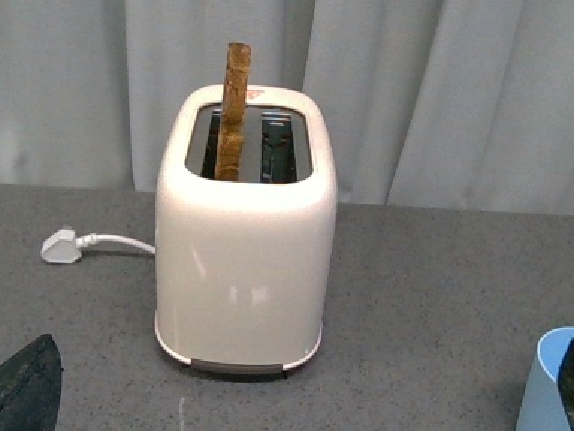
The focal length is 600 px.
Input: In the actual world, the spot at (208, 78) is how far from the spot at (189, 38)? Use millimetres. Format: JSON
Output: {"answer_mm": 46}
Input: distance camera the spot at (459, 274)
Use millimetres. Format: JSON
Output: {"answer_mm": 625}
Input: From the camera's viewpoint, is the spot at (347, 5) closer in than the spot at (510, 160)? Format: JSON
Output: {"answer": true}
Input: how far is it the spot at (459, 274) to the spot at (154, 139)
Use millimetres. Format: JSON
Output: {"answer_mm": 366}
Input: What's the camera depth reading for the spot at (208, 78)? Use millimetres. Format: JSON
Output: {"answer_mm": 647}
